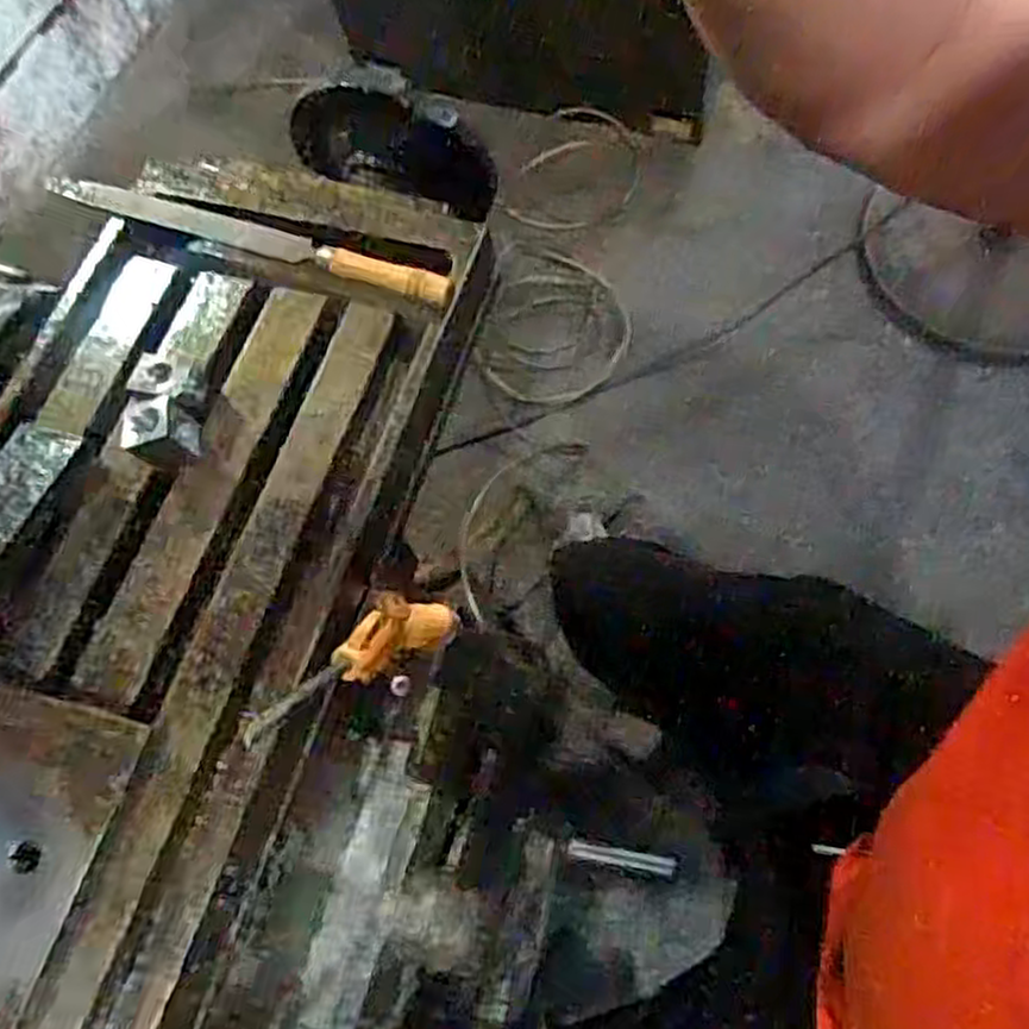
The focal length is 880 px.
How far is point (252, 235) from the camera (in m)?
0.54
